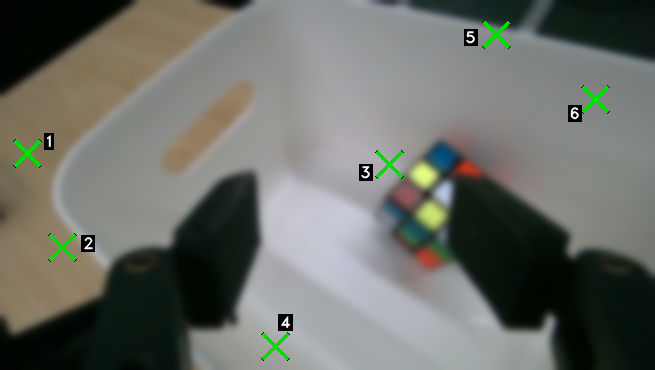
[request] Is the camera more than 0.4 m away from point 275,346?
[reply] No.
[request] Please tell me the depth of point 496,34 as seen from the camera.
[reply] About 0.164 m.
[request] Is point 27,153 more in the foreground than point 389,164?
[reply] No.
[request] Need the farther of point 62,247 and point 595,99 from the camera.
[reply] Point 62,247.
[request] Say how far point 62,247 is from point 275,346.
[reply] About 0.232 m.
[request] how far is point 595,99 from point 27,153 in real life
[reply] About 0.537 m.
